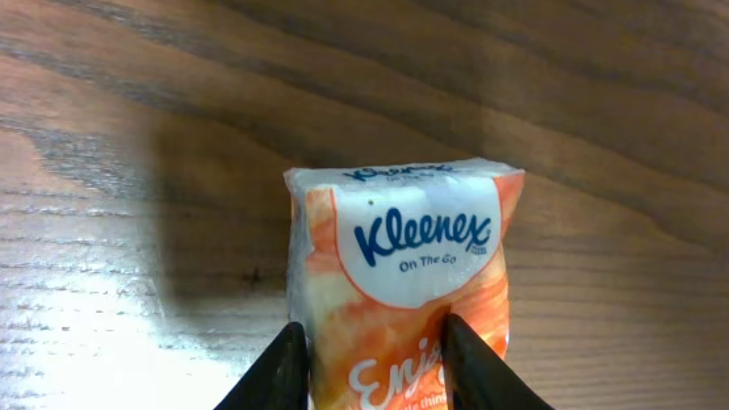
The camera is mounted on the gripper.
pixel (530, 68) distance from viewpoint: 12.2 cm
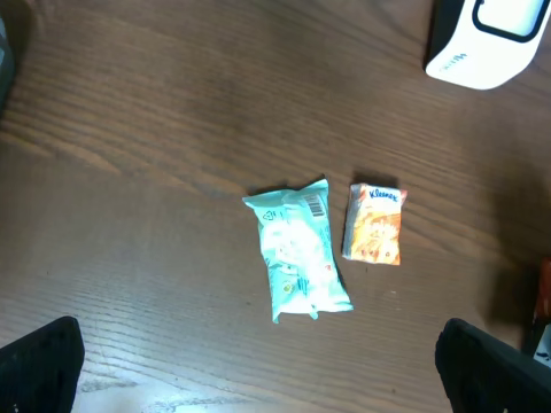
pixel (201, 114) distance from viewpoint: 35.6 cm
